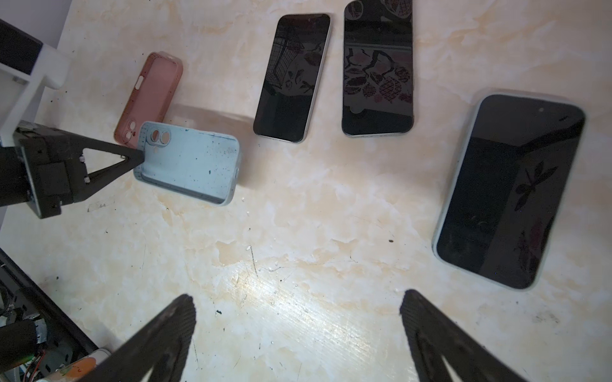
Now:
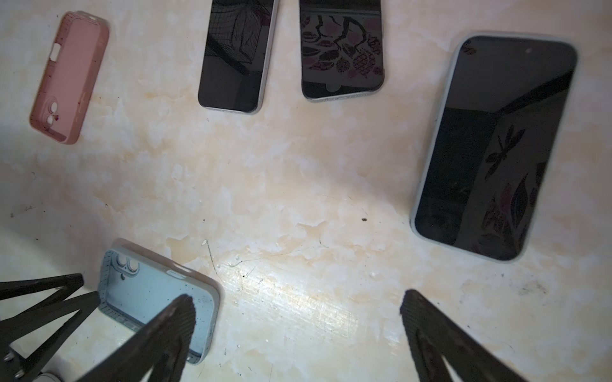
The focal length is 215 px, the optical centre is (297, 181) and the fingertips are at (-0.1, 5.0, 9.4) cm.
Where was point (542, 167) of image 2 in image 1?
[556, 208]
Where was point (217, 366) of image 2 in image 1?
[252, 359]
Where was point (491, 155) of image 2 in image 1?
[520, 186]
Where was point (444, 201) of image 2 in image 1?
[464, 230]
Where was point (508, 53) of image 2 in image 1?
[523, 110]
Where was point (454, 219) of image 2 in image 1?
[472, 247]
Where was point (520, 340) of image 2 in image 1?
[534, 365]
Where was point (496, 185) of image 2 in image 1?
[526, 218]
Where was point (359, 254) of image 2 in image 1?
[385, 271]
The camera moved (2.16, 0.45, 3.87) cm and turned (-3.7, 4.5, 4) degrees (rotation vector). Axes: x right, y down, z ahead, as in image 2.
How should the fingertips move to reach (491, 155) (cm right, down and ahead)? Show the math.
In image 1: (520, 186)
Lens distortion: small
Without the rotation = (520, 186) rotated by (3.7, -4.5, -4) degrees = (487, 158)
Shift in x = 487 - 491 = -4 px, too small to triangulate
Depth: about 15.4 cm
Right of the camera = (x - centre x) * depth / focal length = (491 - 297) * 15.4 / 215 = 13.9 cm
Down from the camera = (y - centre y) * depth / focal length = (155 - 181) * 15.4 / 215 = -1.9 cm
Offset = (right, down, depth) - fingertips = (13.9, -1.9, 15.4) - (-0.1, 5.0, 9.4) = (14.0, -6.9, 6.0) cm
Would closing now pinch that exact spot? no
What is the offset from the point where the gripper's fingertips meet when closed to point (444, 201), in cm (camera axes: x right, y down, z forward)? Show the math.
In image 1: (464, 230)
Lens distortion: small
Without the rotation = (464, 230) rotated by (3.7, -4.5, -4) degrees = (439, 203)
Shift in x = 439 - 444 = -5 px, too small to triangulate
Depth: about 16.1 cm
Right of the camera = (x - centre x) * depth / focal length = (444 - 297) * 16.1 / 215 = 11.0 cm
Down from the camera = (y - centre y) * depth / focal length = (201 - 181) * 16.1 / 215 = 1.5 cm
Offset = (right, down, depth) - fingertips = (11.0, 1.5, 16.1) - (-0.1, 5.0, 9.4) = (11.1, -3.5, 6.7) cm
Would closing now pinch that exact spot? no
